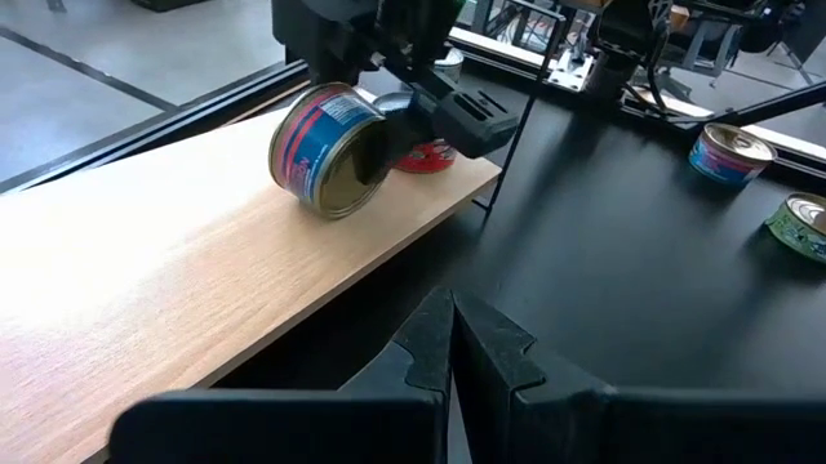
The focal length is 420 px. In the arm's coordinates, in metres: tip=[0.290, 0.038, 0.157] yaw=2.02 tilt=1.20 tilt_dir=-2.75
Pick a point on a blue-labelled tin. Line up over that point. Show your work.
Blue-labelled tin: pixel (327, 147)
Going straight down, the gripper lands: below the picture
Offset right in the picture ≈ -0.059 m
Offset up in the picture ≈ 0.165 m
Picture right, in the arm's axes = (cos(yaw), sin(yaw)) = (cos(2.02), sin(2.02)) = (-0.434, 0.901)
Picture up, in the arm's axes = (-sin(yaw), cos(yaw)) = (-0.901, -0.434)
Move = offset right * picture right + offset up * picture up = -0.059 * (-0.434, 0.901) + 0.165 * (-0.901, -0.434) = (-0.123, -0.125) m
New position = tip + move = (0.290, 0.038) + (-0.123, -0.125) = (0.167, -0.087) m
Length of the move = sqrt((-0.123)^2 + (-0.125)^2) = 0.175 m
Lined up before the move (within 0.02 m)? 0.175 >= 0.02, so no
